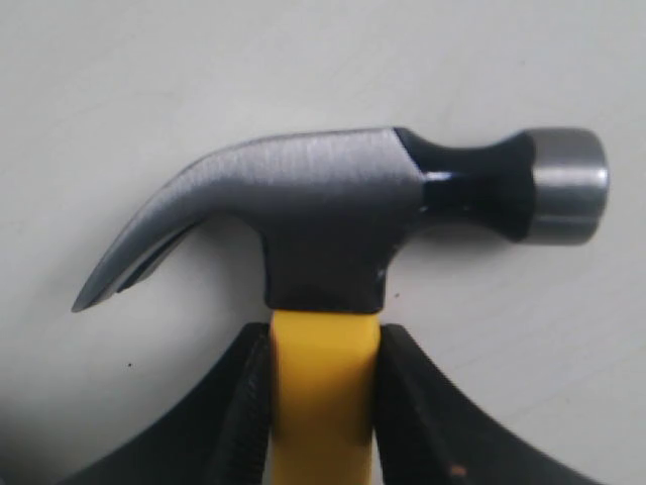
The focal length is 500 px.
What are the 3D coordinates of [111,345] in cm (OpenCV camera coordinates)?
(-5.9, 3.4, 14.1)

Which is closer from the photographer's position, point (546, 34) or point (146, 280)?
point (546, 34)

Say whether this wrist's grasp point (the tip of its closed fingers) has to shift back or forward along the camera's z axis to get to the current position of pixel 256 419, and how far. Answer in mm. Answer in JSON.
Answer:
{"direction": "back", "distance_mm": 26}

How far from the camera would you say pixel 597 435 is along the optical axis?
0.122 m

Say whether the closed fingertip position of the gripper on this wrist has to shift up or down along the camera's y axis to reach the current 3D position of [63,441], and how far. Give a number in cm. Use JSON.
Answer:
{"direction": "down", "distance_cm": 3.4}

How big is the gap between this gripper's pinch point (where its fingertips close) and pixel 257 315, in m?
0.021

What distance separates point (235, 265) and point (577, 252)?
83 mm

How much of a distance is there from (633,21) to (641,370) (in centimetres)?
7.8

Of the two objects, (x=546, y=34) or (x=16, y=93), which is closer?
(x=546, y=34)

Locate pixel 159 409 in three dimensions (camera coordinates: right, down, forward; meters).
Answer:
(-0.046, 0.053, 0.143)

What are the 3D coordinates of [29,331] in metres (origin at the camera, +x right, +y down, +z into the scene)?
(-0.084, 0.031, 0.145)

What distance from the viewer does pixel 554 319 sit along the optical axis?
0.119 meters

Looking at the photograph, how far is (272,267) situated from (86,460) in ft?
0.328

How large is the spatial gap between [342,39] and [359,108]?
16mm

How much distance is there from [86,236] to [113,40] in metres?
0.051

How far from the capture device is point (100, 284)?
0.111m

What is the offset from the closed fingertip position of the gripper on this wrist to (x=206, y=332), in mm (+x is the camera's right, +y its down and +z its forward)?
(-31, -2, 15)

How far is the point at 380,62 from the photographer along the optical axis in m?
0.114

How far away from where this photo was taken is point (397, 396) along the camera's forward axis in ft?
0.304

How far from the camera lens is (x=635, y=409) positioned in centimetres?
11.9

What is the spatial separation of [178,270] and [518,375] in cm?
9.0

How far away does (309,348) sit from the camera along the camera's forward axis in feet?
0.349

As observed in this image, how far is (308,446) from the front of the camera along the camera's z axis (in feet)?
0.363

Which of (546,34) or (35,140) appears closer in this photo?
(546,34)

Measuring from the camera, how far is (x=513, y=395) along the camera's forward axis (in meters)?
0.124
